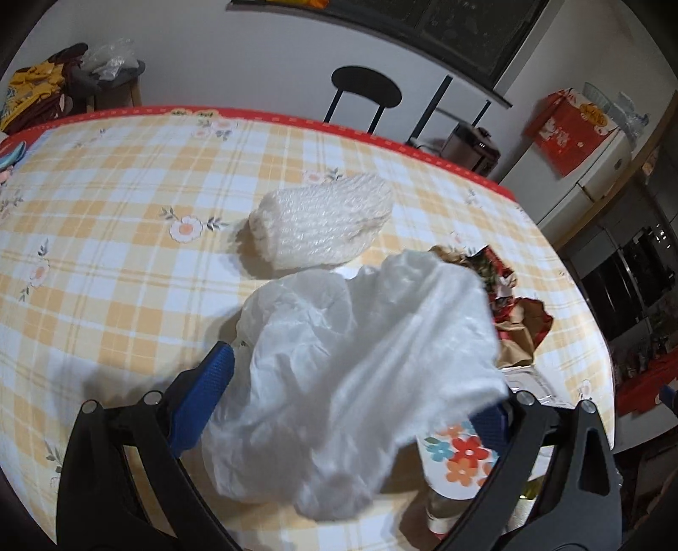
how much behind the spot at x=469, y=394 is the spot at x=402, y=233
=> 0.211 m.
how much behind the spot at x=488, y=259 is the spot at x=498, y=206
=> 0.222 m.
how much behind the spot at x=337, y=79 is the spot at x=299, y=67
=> 0.124 m.
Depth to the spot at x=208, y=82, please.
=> 0.751 m.
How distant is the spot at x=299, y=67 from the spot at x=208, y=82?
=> 0.380 m.
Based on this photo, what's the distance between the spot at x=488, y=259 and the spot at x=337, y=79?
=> 0.806 m.
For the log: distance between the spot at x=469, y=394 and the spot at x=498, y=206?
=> 0.487 m.
